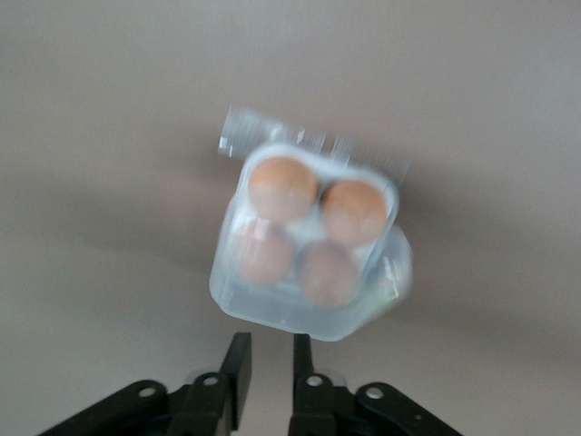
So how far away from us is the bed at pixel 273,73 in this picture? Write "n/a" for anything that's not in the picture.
n/a
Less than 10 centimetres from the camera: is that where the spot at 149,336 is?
No
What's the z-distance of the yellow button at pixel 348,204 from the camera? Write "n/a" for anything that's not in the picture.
n/a
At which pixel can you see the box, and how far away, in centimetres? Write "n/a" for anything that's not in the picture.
313,255, 23.3 centimetres
